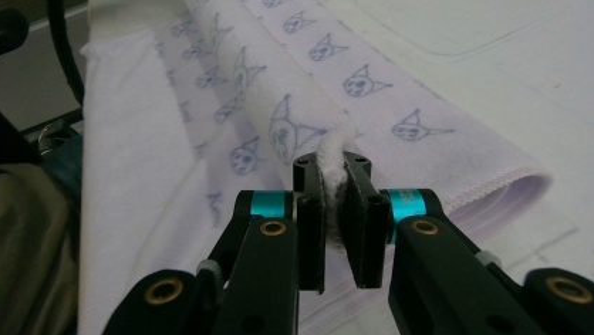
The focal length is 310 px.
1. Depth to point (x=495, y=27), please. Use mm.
240
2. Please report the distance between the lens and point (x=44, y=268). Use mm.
275
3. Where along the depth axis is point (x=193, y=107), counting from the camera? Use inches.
9.9
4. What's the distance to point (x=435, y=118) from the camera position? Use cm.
17.5
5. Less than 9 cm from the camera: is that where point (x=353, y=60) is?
no
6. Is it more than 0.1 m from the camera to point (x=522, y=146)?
yes
